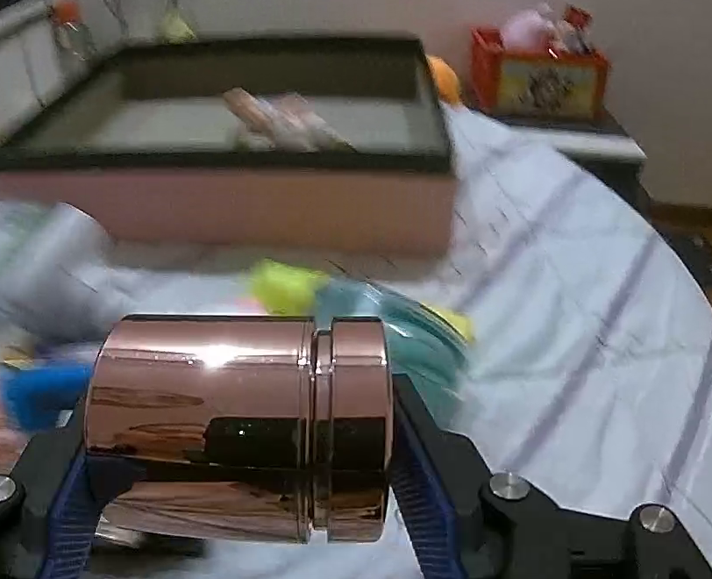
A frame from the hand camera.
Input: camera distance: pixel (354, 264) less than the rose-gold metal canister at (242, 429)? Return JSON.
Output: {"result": false}
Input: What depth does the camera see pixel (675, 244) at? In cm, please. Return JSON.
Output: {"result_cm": 148.5}
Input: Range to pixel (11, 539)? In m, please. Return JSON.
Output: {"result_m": 0.061}
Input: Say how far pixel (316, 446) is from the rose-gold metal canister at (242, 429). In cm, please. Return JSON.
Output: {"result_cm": 1.3}
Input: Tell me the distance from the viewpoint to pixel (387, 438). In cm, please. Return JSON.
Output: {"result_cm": 9.3}
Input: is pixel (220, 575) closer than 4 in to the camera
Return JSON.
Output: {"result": false}
